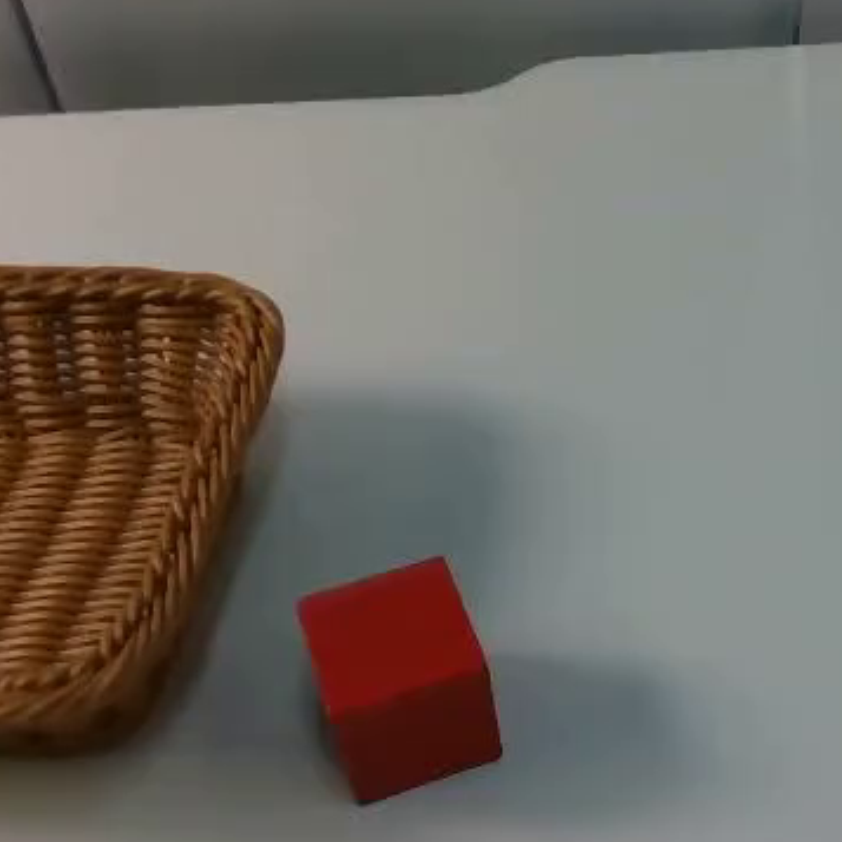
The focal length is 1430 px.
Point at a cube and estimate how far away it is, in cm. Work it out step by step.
Location: (402, 666)
Edges: (371, 578), (433, 778)
Size in pixels = √((433 - 371)² + (778 - 578)²) = 209 px
Actual size ≈ 6.7 cm
Distance = focal length · actual size / size in pixels = 1430 · 6.7 / 209 = 45.8 cm
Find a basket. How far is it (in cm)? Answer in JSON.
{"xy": [60, 416], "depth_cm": 56.4}
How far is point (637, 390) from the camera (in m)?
0.589
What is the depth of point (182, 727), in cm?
48.5
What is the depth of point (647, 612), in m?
0.510
